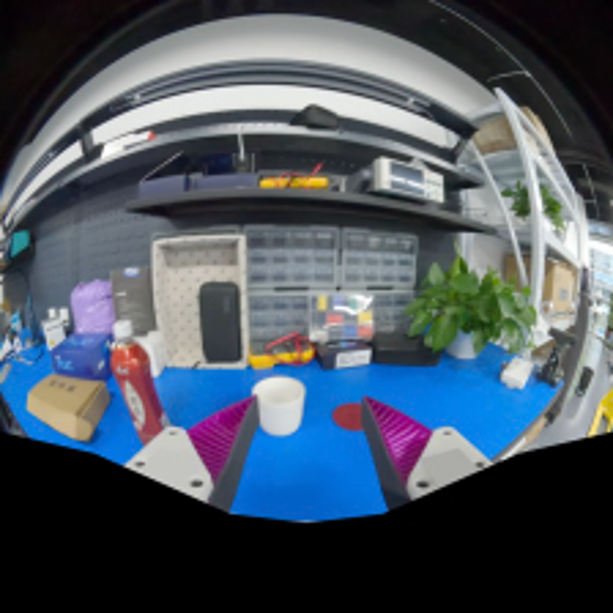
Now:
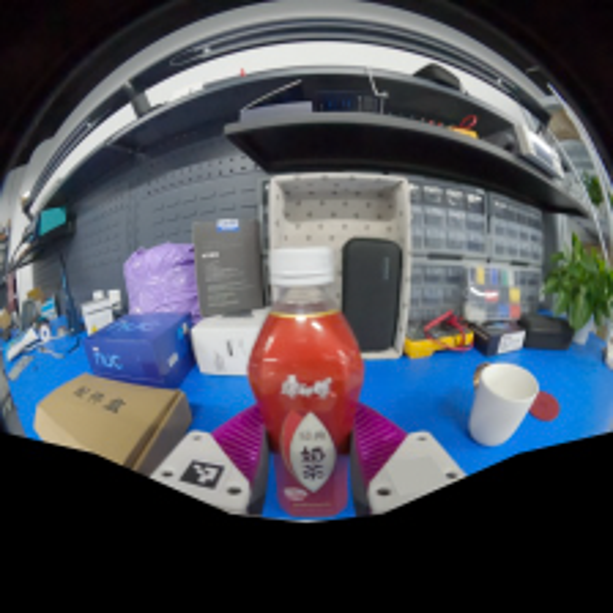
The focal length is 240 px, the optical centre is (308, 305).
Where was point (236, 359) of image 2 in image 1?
hidden
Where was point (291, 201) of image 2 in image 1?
[171, 253]
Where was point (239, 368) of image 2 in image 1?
hidden
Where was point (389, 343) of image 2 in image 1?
[237, 357]
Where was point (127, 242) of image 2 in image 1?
[72, 268]
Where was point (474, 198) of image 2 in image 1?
[324, 236]
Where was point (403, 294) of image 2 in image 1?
[241, 322]
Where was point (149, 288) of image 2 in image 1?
[87, 315]
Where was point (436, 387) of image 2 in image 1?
hidden
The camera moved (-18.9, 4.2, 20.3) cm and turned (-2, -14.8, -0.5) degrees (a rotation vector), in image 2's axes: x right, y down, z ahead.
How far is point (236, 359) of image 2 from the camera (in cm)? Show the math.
Match in image 1: hidden, so can't triangulate
Depth ≈ 41.0 cm
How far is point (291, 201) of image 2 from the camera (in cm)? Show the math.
Match in image 1: (171, 253)
Lens distortion: too large to triangulate
Depth ≈ 46.1 cm
